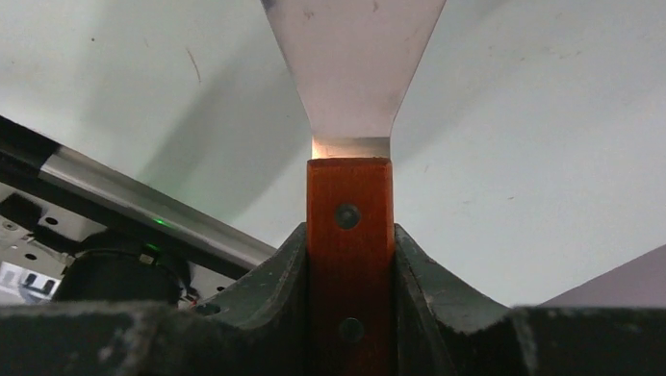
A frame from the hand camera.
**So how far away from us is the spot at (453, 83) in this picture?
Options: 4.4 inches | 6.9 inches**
6.9 inches

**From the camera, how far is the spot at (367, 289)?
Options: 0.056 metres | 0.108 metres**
0.108 metres

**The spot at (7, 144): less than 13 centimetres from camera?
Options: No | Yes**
No

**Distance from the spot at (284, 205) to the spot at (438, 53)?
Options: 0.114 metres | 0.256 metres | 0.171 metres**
0.114 metres

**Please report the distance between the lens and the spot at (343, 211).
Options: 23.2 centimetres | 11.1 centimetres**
11.1 centimetres

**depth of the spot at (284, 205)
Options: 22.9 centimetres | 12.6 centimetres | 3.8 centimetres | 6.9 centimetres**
22.9 centimetres

